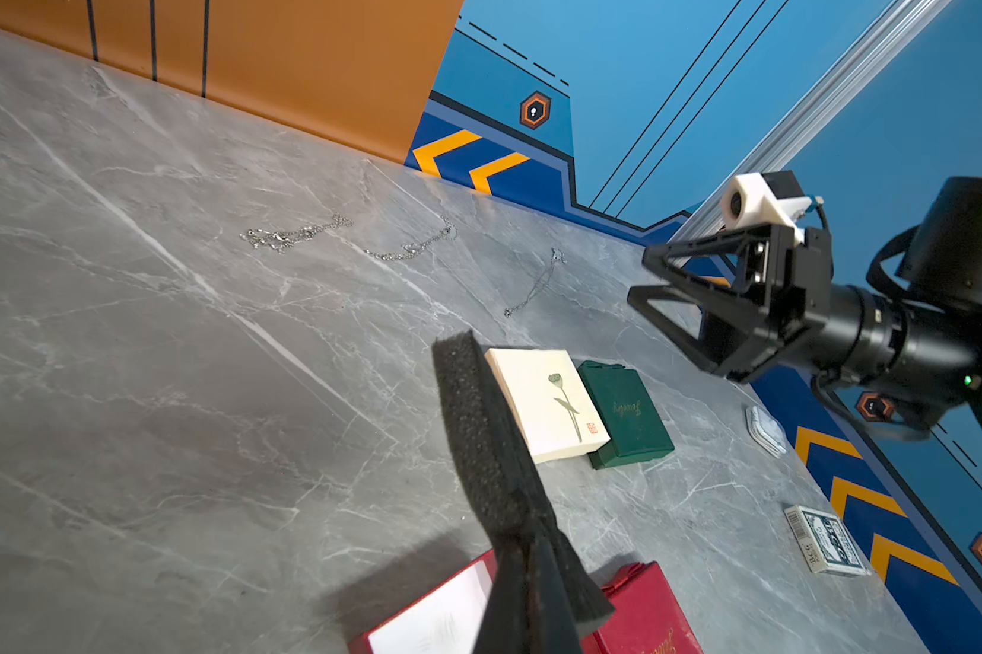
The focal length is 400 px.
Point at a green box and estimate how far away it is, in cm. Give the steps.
Location: (614, 383)
Edges: (618, 364), (633, 462)
Size in pixels = √((633 - 618)² + (462 - 364)²) = 99 px
True size ≈ 9.7 cm
Distance from the camera = focal length × true size / size in pixels = 400 × 9.7 / 99 = 39.2 cm
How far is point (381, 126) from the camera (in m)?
0.47
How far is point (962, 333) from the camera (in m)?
0.24
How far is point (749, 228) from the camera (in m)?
0.26
